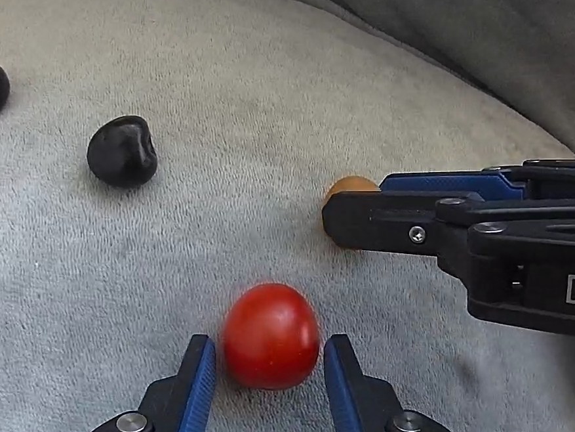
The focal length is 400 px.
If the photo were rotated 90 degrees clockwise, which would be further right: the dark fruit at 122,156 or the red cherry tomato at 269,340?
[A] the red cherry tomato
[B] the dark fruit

B

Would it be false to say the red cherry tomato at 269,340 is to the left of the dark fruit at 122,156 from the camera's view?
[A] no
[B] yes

B

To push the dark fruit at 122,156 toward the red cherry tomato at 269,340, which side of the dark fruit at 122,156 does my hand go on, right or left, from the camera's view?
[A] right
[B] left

B

